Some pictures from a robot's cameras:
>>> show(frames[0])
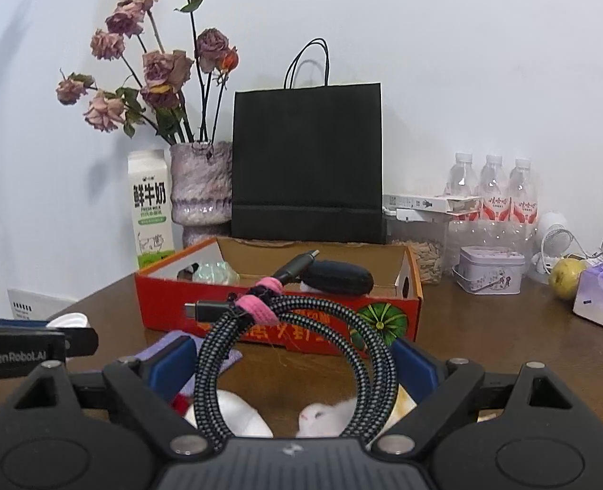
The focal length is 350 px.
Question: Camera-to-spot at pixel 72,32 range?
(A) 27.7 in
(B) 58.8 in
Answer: (A)

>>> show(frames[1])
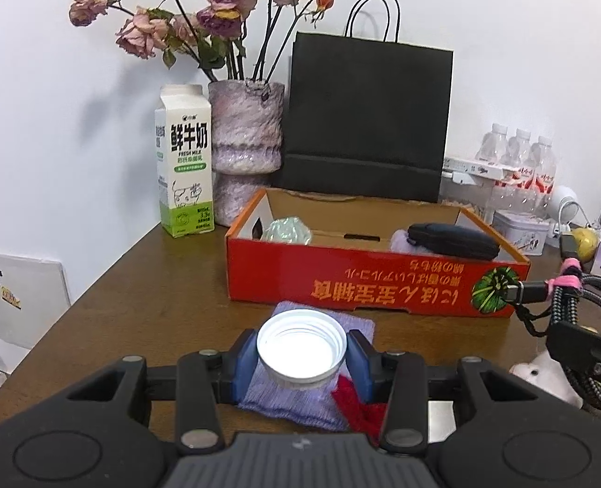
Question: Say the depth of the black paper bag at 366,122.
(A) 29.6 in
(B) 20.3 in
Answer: (B)

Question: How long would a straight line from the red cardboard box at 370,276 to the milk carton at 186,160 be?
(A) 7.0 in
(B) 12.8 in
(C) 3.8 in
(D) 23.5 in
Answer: (B)

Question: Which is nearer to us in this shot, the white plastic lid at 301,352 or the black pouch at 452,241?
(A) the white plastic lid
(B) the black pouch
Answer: (A)

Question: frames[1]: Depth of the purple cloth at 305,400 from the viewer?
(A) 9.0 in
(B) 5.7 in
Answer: (A)

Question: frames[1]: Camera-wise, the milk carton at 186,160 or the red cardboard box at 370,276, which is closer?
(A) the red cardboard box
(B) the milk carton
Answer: (A)

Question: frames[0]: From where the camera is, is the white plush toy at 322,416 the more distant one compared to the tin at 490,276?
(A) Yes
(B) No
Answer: (B)

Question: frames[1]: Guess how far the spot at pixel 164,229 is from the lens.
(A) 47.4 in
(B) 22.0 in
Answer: (B)

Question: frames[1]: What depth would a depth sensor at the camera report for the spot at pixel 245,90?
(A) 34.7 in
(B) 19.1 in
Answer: (B)

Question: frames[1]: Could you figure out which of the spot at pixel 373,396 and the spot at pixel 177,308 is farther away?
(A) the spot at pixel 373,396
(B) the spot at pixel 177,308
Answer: (B)

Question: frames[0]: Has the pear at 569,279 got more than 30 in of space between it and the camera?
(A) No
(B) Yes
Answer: (A)

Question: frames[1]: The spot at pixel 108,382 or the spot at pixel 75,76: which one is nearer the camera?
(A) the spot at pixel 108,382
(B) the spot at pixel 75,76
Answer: (A)

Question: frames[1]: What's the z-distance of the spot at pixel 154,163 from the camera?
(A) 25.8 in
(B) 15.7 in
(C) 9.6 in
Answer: (A)

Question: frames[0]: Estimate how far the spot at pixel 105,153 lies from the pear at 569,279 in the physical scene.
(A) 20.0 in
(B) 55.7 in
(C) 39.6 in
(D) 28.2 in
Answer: (C)

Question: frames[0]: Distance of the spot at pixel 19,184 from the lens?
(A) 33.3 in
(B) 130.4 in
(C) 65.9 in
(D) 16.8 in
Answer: (A)

